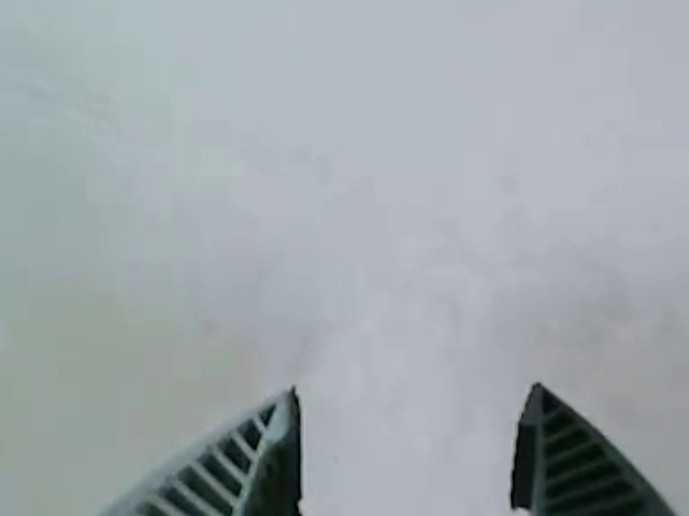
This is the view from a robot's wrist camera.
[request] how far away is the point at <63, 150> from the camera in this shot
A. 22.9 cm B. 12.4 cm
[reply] A
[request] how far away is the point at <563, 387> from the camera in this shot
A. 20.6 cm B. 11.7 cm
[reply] A
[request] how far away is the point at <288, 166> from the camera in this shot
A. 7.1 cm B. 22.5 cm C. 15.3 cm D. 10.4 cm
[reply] B
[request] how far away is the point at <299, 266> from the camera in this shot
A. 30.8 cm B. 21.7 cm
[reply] B
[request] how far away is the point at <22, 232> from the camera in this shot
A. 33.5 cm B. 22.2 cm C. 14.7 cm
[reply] B
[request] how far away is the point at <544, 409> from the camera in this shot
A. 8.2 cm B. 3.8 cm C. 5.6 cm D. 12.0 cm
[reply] D
